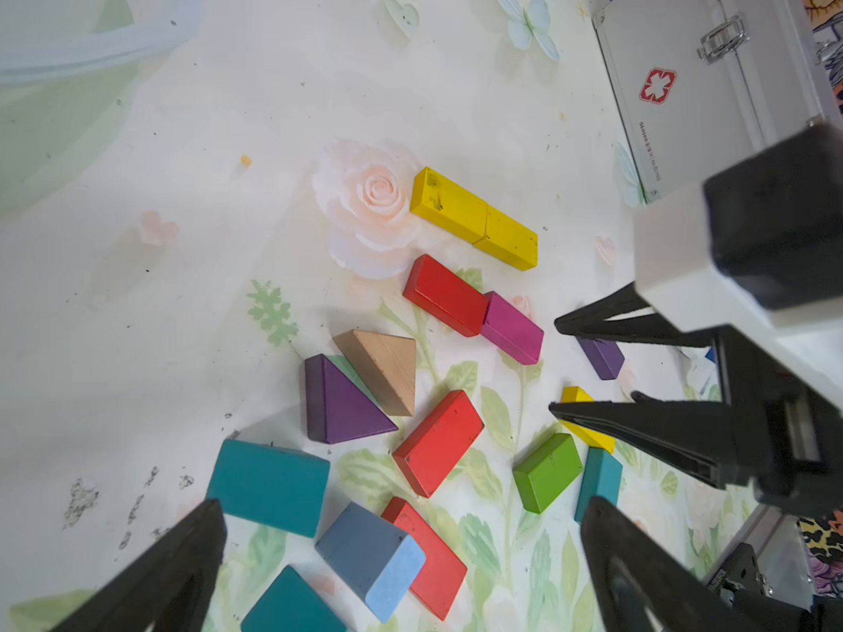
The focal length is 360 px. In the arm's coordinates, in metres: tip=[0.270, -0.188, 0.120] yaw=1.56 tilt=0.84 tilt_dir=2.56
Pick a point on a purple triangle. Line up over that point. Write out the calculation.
Purple triangle: pixel (336, 408)
Going straight down, the gripper lands at: (316, 471)
Offset right in the picture ≈ 0.012 m
Offset up in the picture ≈ 0.024 m
Picture right, in the arm's axes = (cos(yaw), sin(yaw)) = (cos(1.56), sin(1.56)) = (0.011, 1.000)
Picture up, in the arm's axes = (-sin(yaw), cos(yaw)) = (-1.000, 0.011)
Move = offset right × picture right + offset up × picture up = 0.012 × (0.011, 1.000) + 0.024 × (-1.000, 0.011) = (-0.024, 0.012) m
Goal = tip + move = (0.270, -0.188) + (-0.024, 0.012) = (0.246, -0.176) m
Distance to move = √((-0.024)² + 0.012²) = 0.027 m
Lined up before the move (within 0.02 m)? 0.027 ≥ 0.02, so no
